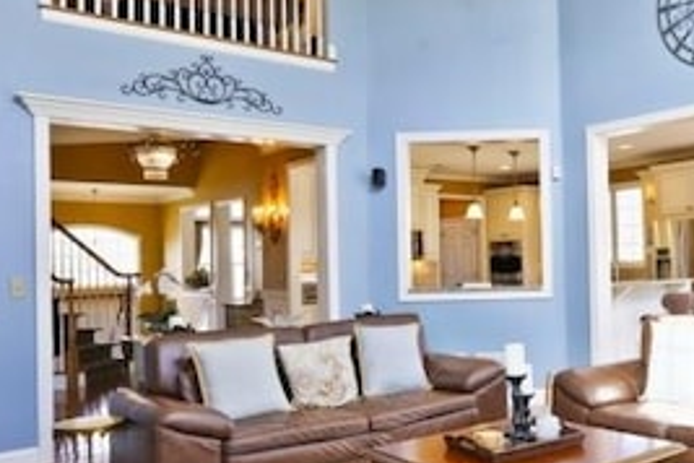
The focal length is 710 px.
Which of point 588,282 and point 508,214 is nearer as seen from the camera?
point 588,282

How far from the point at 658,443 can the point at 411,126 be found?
13.5ft

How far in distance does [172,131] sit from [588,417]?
3742 millimetres

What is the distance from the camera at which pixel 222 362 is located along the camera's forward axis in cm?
409

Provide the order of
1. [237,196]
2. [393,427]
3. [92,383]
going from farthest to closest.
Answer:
[237,196] → [92,383] → [393,427]

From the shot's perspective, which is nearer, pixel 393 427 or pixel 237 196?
pixel 393 427

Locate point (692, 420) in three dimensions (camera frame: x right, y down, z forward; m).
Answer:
(1.69, 0.93, 3.19)

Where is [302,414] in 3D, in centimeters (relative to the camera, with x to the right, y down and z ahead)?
(-20, 99, 401)

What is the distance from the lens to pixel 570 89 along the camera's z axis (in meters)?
5.90

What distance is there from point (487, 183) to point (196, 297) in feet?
15.5

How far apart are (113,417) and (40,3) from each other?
9.50 ft

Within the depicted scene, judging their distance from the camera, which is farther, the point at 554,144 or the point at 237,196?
the point at 237,196

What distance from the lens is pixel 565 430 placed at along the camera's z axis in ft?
9.55

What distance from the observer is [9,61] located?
5273 millimetres

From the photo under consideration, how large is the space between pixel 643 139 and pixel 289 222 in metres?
4.12

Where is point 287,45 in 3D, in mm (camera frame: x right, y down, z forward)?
(-422, -1535, 6310)

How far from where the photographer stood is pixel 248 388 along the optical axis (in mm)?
4060

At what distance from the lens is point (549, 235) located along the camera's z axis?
19.6ft

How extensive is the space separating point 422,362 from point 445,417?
0.52 m

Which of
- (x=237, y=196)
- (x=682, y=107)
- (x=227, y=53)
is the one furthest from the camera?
(x=237, y=196)

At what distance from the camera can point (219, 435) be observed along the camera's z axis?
364 cm

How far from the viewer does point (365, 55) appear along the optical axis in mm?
6499

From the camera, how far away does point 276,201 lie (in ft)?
29.1
